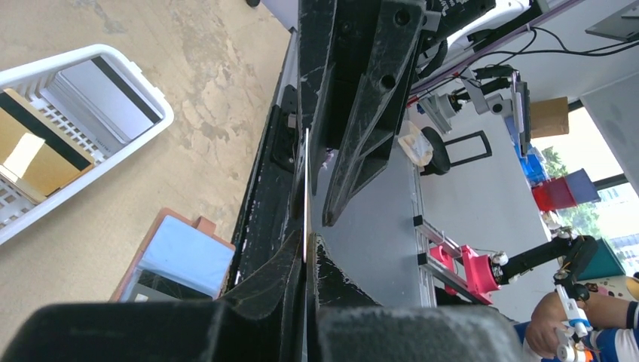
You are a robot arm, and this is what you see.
(1) What's the left-right separation from the fingertips to the white slotted tray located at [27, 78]? Answer in a sentence.
Solution: I need to move sideways to line up with the white slotted tray, and the move is 25.4 centimetres left.
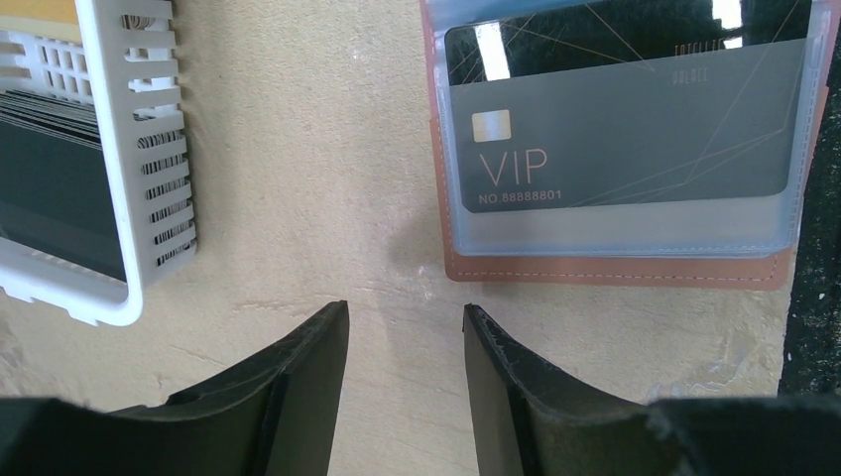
(2) What's the left-right separation from the fingertips to the white slotted tray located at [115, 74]? Answer in a sentence.
Solution: I need to move sideways to line up with the white slotted tray, and the move is 8.7 centimetres left.
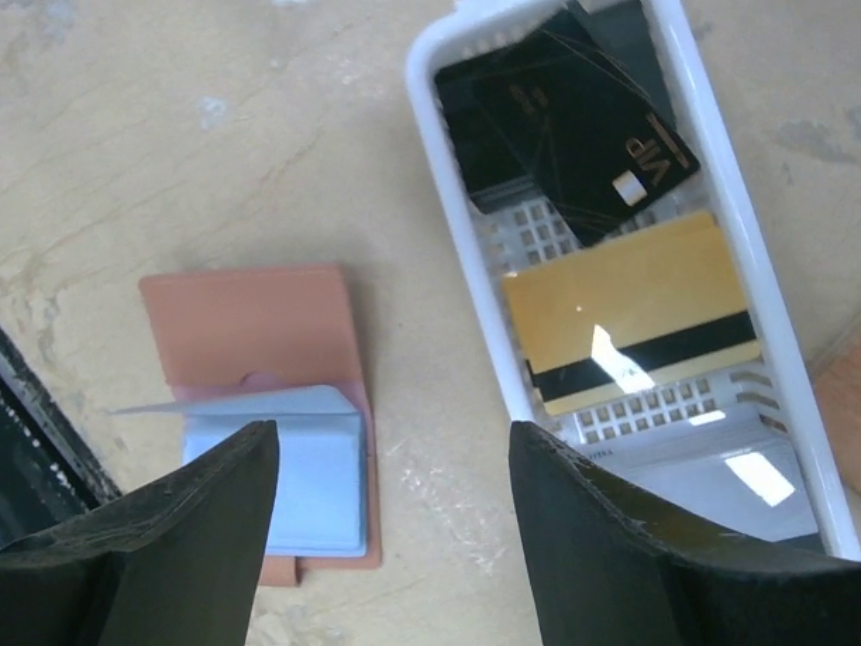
(3) What's the left-right separation from the fingertips to the white tray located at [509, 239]? Answer in a sentence.
Solution: I need to move sideways to line up with the white tray, and the move is 4.9 centimetres right.
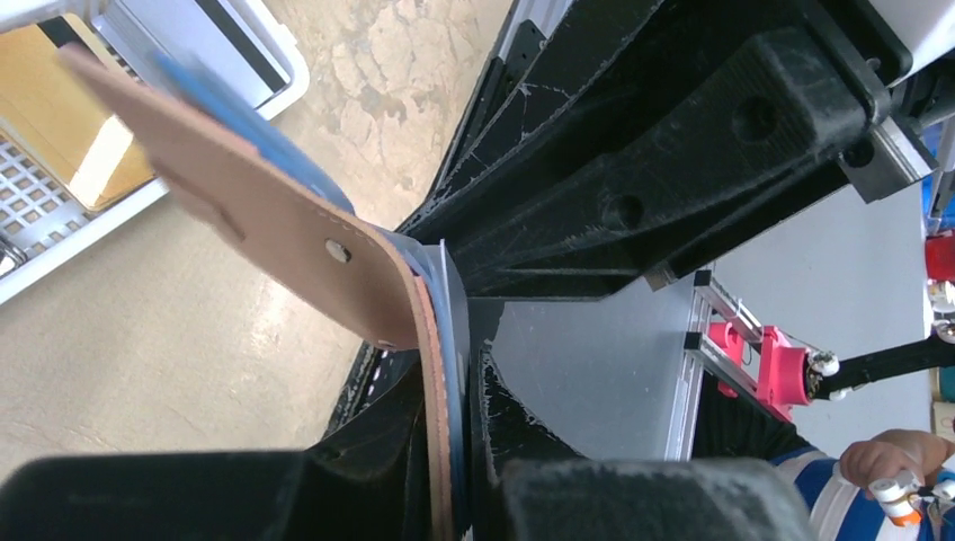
(4) What's the left-right separation from the fingertips to the white tray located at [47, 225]? Answer in a sentence.
Solution: I need to move sideways to line up with the white tray, and the move is 23.3 centimetres left.
